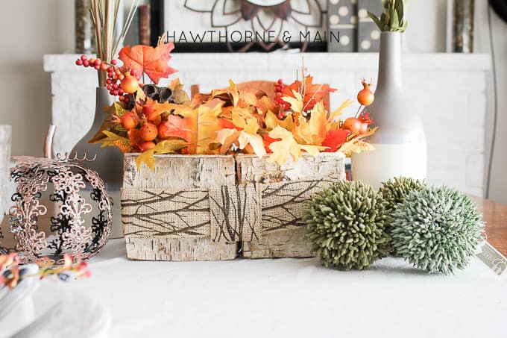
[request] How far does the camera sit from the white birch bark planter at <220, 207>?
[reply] About 110.8 cm
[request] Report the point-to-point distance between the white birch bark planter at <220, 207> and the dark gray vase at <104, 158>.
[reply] About 24.1 cm
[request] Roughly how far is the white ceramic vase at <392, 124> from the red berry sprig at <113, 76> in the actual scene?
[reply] About 41.9 cm
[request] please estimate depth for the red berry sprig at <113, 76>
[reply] About 117.4 cm
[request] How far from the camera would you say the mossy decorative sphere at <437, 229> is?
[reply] About 101.1 cm
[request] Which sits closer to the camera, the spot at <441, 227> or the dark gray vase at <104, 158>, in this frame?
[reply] The spot at <441, 227>
